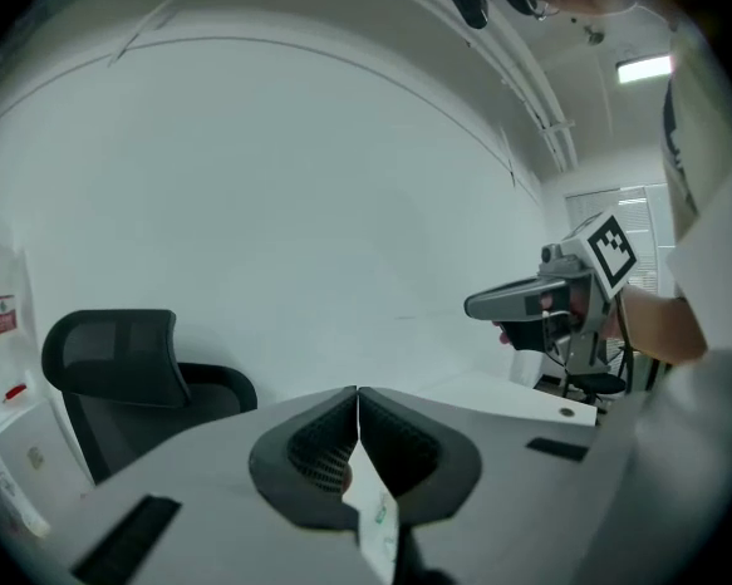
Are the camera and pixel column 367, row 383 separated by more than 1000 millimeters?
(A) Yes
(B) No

B

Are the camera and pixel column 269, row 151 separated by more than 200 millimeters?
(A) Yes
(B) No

A

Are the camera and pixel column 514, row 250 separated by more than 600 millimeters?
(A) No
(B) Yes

B

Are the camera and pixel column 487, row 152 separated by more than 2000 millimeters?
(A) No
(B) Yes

A

